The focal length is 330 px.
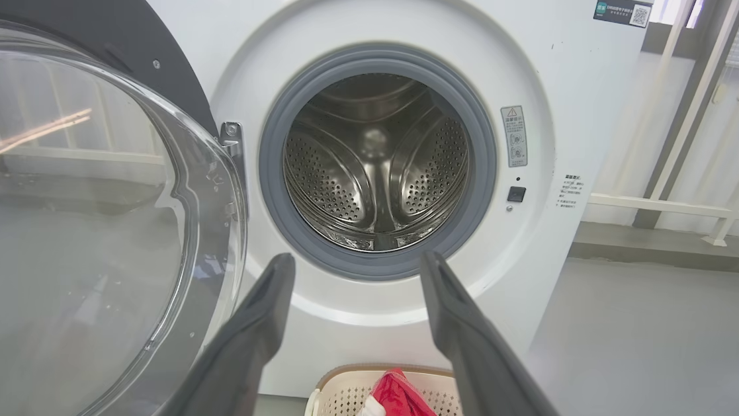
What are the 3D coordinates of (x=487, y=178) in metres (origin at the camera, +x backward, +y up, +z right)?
(-0.457, 0.040, 0.165)

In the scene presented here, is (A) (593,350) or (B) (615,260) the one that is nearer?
(A) (593,350)

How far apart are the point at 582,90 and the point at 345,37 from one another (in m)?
0.294

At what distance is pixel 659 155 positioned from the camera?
4.498ft

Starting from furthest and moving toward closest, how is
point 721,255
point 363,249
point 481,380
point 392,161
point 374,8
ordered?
point 721,255 → point 392,161 → point 363,249 → point 374,8 → point 481,380

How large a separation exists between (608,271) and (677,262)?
15.00 inches

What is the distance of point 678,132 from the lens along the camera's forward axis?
130.3cm

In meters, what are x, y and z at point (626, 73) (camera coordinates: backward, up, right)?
(-0.388, 0.161, 0.307)

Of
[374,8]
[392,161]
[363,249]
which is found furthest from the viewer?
[392,161]

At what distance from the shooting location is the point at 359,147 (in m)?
0.790

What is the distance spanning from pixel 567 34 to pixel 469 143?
16.3 centimetres

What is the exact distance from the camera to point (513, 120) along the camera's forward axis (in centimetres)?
42.6

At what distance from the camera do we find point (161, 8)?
1.173 feet

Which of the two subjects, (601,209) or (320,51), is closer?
(320,51)

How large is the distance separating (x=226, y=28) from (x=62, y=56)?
0.211 m

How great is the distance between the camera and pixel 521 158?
44.7cm

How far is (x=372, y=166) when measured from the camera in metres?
0.812

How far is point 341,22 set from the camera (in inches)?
14.91

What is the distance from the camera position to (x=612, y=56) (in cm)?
38.1

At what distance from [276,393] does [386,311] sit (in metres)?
0.280

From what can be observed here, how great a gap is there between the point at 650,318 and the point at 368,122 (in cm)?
103.4

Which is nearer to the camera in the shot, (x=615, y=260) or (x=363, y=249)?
(x=363, y=249)

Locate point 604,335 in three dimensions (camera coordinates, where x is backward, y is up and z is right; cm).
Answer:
(-90.3, -35.5, 65.2)
